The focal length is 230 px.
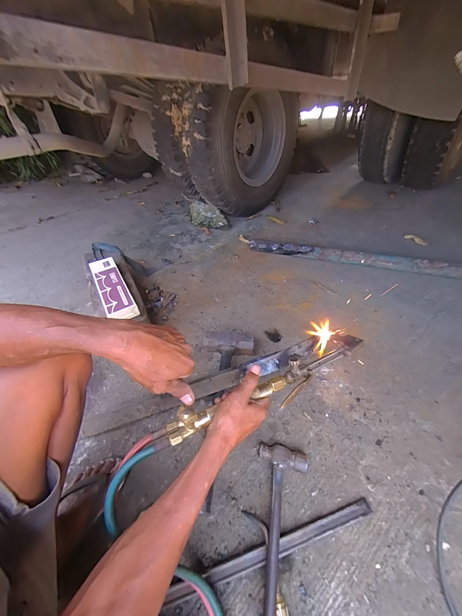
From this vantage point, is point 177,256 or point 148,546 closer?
point 148,546

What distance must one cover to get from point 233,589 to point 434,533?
0.379 metres

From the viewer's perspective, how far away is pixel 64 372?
1.161 ft

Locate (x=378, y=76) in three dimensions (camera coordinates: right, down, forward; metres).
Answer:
(0.695, -1.096, 1.103)

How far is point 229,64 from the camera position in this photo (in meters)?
0.651

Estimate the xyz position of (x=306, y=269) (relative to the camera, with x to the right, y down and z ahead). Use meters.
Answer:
(0.328, -0.170, 1.021)

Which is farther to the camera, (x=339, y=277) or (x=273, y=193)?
(x=273, y=193)

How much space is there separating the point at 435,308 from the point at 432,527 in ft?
2.169

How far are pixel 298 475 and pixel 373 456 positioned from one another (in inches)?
6.98

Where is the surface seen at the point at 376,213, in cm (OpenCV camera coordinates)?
(86.9, -56.2, 139.5)

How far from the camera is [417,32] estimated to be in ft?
3.448

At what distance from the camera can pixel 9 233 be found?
1466 millimetres

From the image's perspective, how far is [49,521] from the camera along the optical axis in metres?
0.332

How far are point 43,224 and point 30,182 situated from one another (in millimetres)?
896

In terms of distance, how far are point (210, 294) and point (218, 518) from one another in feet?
2.284

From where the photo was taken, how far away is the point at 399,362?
0.689 m

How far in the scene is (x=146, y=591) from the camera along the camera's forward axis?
0.811 feet

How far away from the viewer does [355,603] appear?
38.4 centimetres

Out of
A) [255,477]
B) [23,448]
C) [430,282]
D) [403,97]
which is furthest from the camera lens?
[403,97]

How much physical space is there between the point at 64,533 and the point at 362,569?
21.18 inches

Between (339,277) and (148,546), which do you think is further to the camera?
(339,277)

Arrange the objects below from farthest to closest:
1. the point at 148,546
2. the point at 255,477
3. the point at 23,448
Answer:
the point at 255,477, the point at 23,448, the point at 148,546

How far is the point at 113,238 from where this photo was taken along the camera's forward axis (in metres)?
1.351
